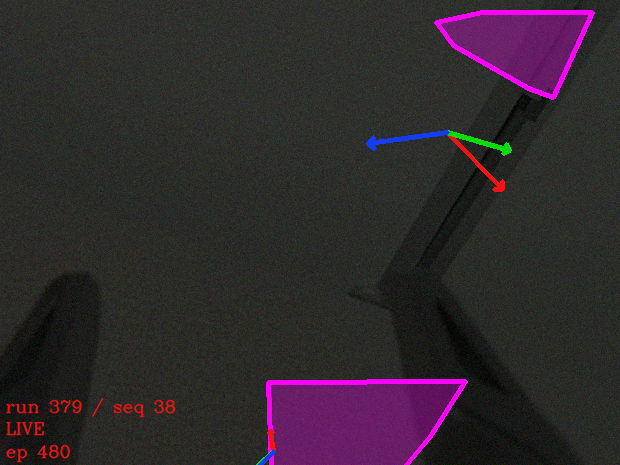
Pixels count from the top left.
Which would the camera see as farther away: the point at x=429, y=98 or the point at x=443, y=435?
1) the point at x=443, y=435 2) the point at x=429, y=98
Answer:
2
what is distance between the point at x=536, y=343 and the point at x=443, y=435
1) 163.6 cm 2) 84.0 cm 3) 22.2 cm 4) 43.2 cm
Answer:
2
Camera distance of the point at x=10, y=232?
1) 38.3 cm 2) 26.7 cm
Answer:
1
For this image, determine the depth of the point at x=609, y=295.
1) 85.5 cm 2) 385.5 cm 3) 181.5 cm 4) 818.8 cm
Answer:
1
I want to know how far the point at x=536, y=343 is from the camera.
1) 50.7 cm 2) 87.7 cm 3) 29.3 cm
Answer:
2
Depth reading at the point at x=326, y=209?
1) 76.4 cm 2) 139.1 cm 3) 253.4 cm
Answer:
1
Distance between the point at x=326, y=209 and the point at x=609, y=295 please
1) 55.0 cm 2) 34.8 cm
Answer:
2
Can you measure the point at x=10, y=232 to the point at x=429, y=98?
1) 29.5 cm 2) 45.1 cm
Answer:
2
